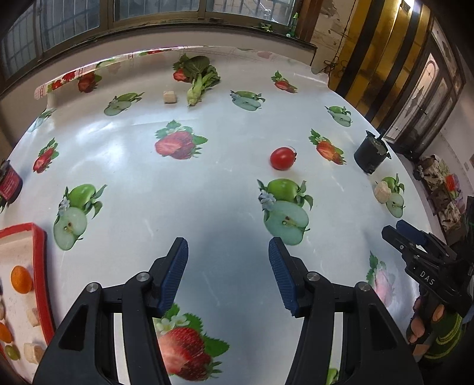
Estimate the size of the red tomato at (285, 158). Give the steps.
True size ≈ 3.5 cm
Opposite edges: (270, 155), (295, 161)
Size in pixels = sqrt((295 - 270)^2 + (161 - 155)^2) = 26 px
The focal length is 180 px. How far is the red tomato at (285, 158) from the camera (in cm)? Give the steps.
Depth = focal length * true size / size in pixels = 180 * 3.5 / 26 = 24.2 cm
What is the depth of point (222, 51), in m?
0.347
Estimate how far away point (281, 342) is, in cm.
12.9
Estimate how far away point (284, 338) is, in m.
0.131
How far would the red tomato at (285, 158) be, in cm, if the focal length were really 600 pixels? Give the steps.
Depth = focal length * true size / size in pixels = 600 * 3.5 / 26 = 80.8 cm
